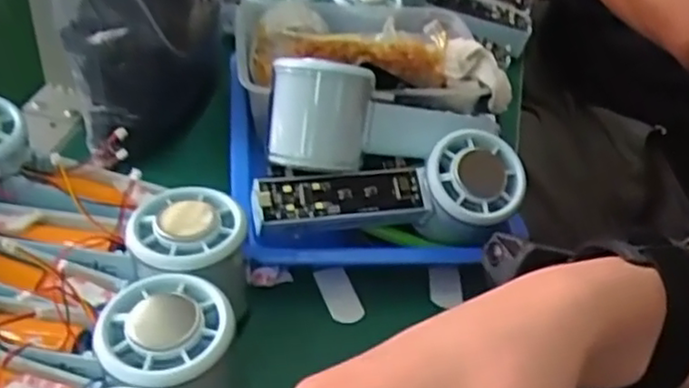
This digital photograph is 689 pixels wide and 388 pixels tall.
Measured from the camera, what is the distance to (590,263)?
26.3 cm

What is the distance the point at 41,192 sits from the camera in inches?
14.81

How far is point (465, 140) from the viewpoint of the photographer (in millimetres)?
396

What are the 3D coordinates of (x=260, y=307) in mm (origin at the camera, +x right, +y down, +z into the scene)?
(-46, 62, 380)

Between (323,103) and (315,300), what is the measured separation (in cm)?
11.0

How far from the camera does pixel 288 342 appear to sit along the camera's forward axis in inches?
14.53

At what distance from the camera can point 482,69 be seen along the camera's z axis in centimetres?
46.8

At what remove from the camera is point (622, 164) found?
2.585ft

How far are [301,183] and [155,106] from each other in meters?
0.125

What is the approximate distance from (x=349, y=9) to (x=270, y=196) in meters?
0.206

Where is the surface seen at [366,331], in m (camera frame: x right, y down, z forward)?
(0.012, 0.076, 0.383)

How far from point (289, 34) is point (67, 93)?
6.86 inches

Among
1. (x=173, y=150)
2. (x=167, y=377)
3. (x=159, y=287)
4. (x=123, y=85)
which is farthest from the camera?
(x=173, y=150)

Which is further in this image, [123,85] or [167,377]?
[123,85]

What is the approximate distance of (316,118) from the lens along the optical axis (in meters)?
0.390

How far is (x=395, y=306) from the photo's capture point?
0.392m

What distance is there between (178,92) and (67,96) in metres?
0.101

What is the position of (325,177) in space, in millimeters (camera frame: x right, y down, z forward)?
(-11, -9, 387)

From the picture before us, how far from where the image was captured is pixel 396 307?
15.41 inches

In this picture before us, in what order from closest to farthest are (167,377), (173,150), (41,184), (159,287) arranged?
(167,377)
(159,287)
(41,184)
(173,150)

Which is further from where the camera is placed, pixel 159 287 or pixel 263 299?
pixel 263 299

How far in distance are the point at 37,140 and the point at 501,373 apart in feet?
1.277

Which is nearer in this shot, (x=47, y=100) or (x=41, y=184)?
(x=41, y=184)
